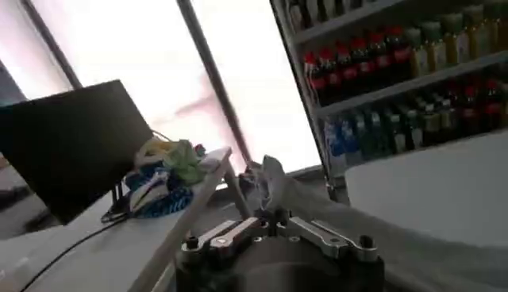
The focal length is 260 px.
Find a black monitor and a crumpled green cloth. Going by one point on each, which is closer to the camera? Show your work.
Black monitor: pixel (72, 150), depth ≈ 72.5 cm
Crumpled green cloth: pixel (178, 159), depth ≈ 87.7 cm
Depths: 72.5 < 87.7
Closer: black monitor
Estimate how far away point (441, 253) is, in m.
0.308
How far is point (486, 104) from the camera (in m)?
1.106
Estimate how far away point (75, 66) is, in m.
2.211
